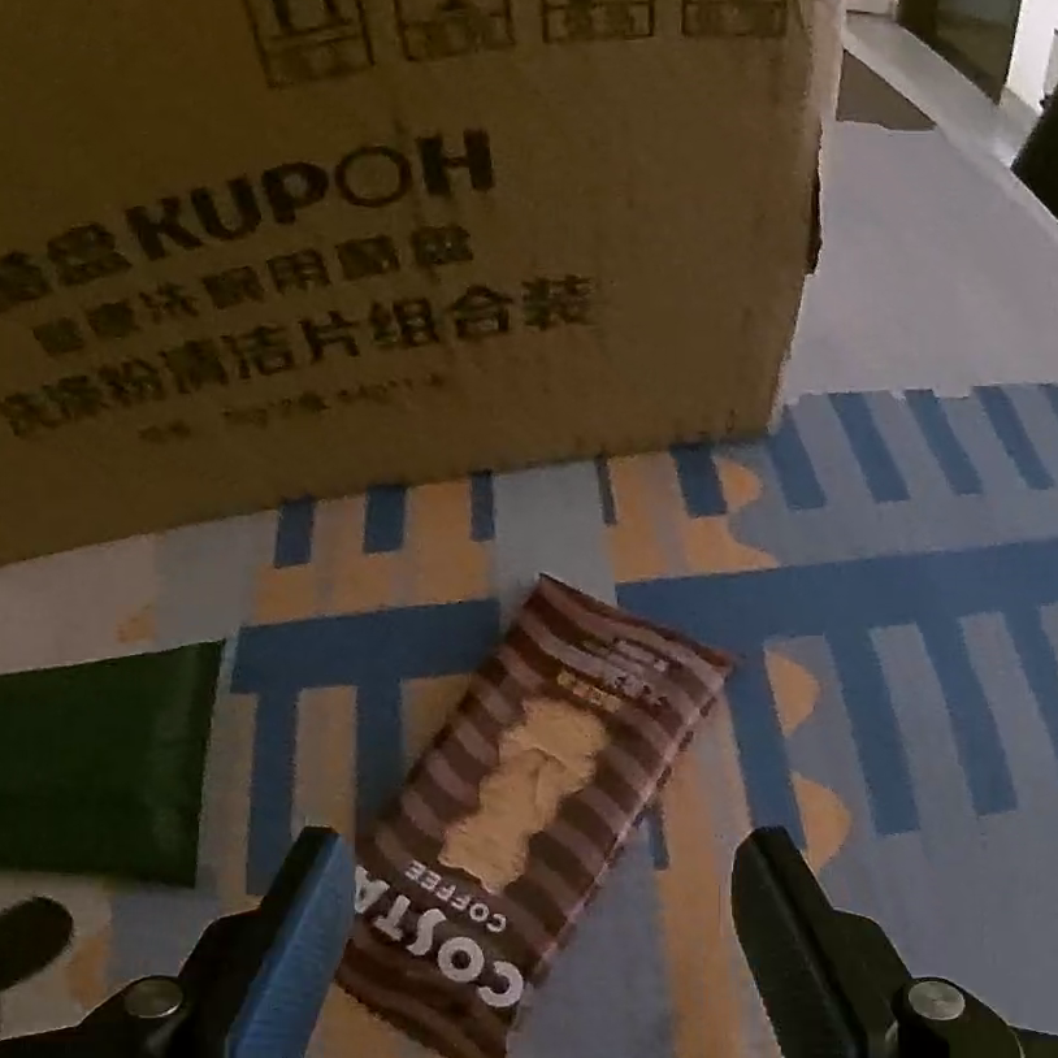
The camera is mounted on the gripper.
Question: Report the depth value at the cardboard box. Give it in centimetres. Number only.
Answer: 11.2

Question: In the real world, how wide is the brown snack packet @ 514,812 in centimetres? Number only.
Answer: 4.0

